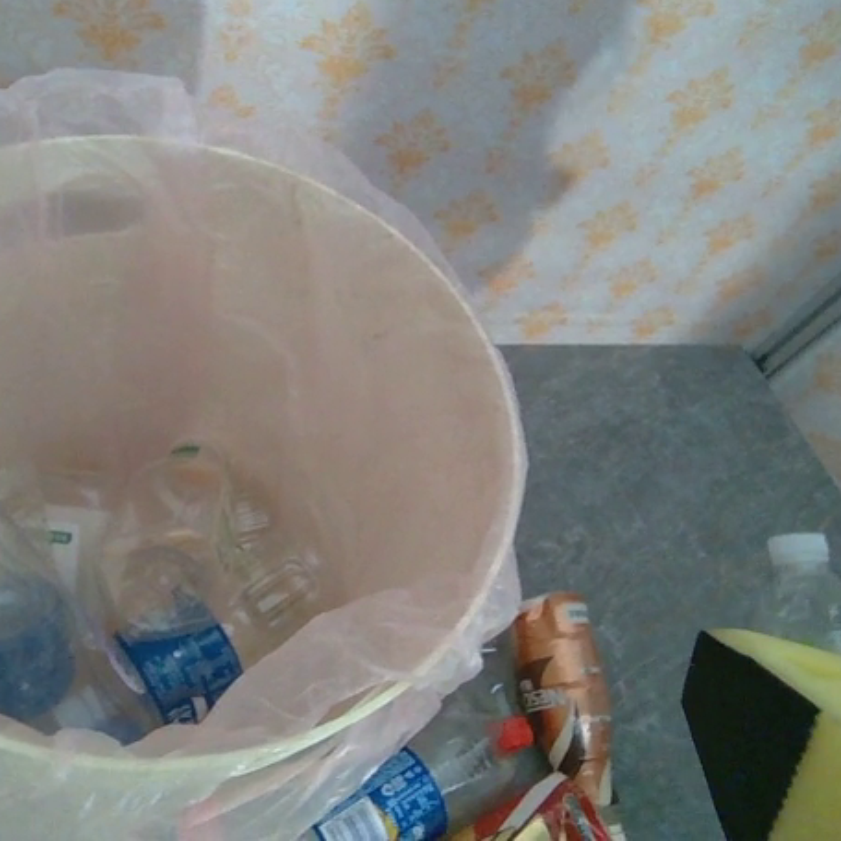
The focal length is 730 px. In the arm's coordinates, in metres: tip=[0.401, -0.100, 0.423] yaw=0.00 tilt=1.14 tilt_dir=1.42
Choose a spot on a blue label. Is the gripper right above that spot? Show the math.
Blue label: at (181, 657)
Going straight down, the gripper lands at: (190, 817)
Gap right in the image ≈ 0.007 m
Gap up in the image ≈ 0.093 m
Image right, in the arm's axes = (cos(yaw), sin(yaw)) = (cos(0.00), sin(0.00)) = (1.000, 0.000)
Image up, in the arm's axes = (-sin(yaw), cos(yaw)) = (0.000, 1.000)
Move = gap right × image right + gap up × image up = 0.007 × (1.000, 0.000) + 0.093 × (0.000, 1.000) = (0.007, 0.093) m
New position = tip + move = (0.401, -0.100) + (0.007, 0.093) = (0.408, -0.007) m
Distance to move = √(0.007² + 0.093²) = 0.093 m
Lined up (within 0.02 m)? 0.093 ≥ 0.02, so no
